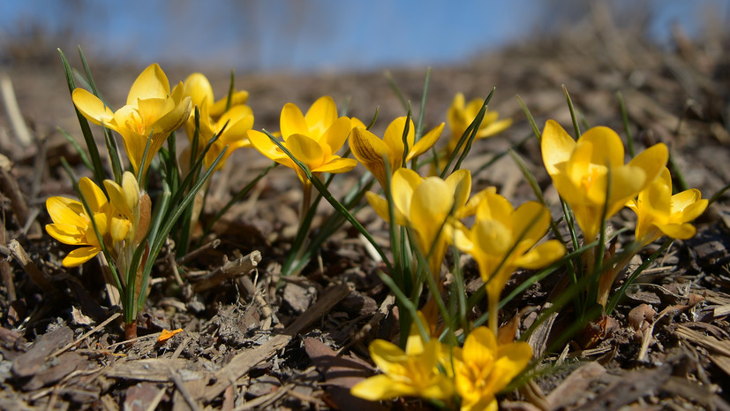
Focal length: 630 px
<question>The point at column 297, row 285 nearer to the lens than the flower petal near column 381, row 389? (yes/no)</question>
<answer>No.</answer>
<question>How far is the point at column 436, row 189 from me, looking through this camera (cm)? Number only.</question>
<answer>22.9</answer>
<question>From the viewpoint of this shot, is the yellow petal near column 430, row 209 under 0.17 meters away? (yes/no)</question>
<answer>No.</answer>
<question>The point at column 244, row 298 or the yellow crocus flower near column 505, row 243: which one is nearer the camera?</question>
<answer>yellow crocus flower near column 505, row 243</answer>
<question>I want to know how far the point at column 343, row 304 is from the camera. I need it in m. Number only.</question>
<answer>0.327</answer>
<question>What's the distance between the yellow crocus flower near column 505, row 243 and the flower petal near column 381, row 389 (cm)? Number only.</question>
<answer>6.7</answer>
